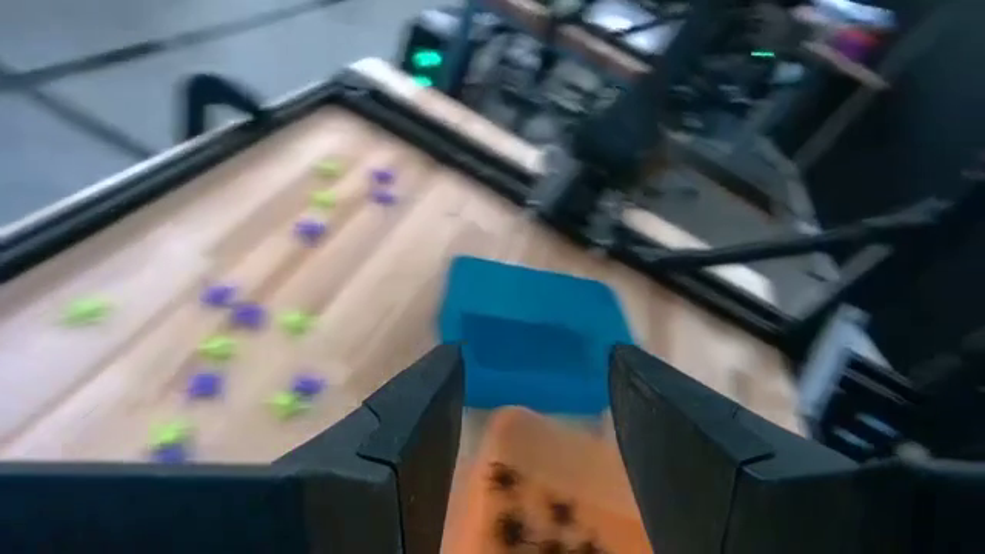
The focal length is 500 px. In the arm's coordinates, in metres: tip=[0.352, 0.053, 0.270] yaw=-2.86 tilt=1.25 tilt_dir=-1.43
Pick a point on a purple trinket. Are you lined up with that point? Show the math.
Purple trinket: pixel (248, 313)
Where the gripper would land, going straight down: below the image
Error right in the image ≈ -0.124 m
Error up in the image ≈ 0.226 m
Image right, in the arm's axes = (cos(yaw), sin(yaw)) = (cos(-2.86), sin(-2.86)) = (-0.961, -0.278)
Image up, in the arm's axes = (-sin(yaw), cos(yaw)) = (0.278, -0.961)
Move = error right × image right + error up × image up = -0.124 × (-0.961, -0.278) + 0.226 × (0.278, -0.961) = (0.182, -0.183) m
Target = tip + move = (0.352, 0.053) + (0.182, -0.183) = (0.534, -0.130) m
Length of the move = √(0.182² + (-0.183)²) = 0.258 m
Lined up (within 0.02 m)? 0.258 ≥ 0.02, so no
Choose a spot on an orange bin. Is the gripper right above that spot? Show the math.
Orange bin: pixel (545, 502)
Where the gripper would land, going straight down: below the image
Error right in the image ≈ 0.145 m
Error up in the image ≈ 0.123 m
Image right, in the arm's axes = (cos(yaw), sin(yaw)) = (cos(-2.86), sin(-2.86)) = (-0.961, -0.278)
Image up, in the arm's axes = (-sin(yaw), cos(yaw)) = (0.278, -0.961)
Move = error right × image right + error up × image up = 0.145 × (-0.961, -0.278) + 0.123 × (0.278, -0.961) = (-0.105, -0.159) m
Target = tip + move = (0.352, 0.053) + (-0.105, -0.159) = (0.247, -0.106) m
Length of the move = √((-0.105)² + (-0.159)²) = 0.191 m
Lined up (within 0.02 m)? 0.191 ≥ 0.02, so no
